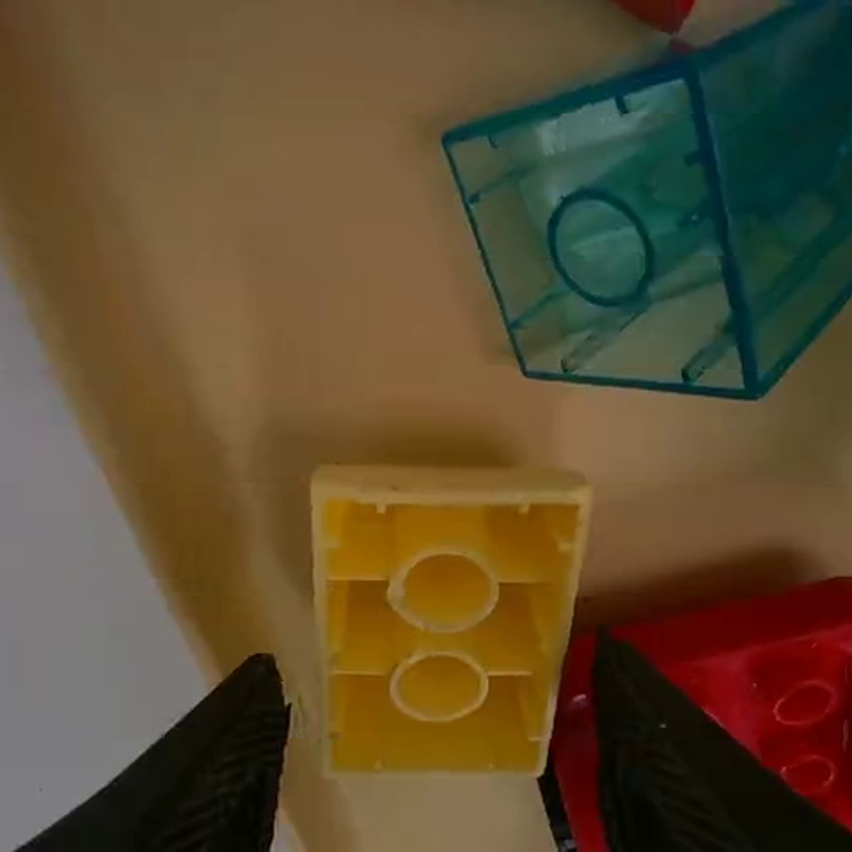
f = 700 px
Prompt: In this picture, how far from the camera is the yellow brick at [446, 709]?
Response: 9.2 cm

Prompt: teleop here, will the yellow brick at [446, 709] fit between the pads at 4.5 cm open? Yes or no?
Response: yes

Prompt: Guess how far the translucent teal brick at [615, 251] is from the lens.
Response: 7.4 cm

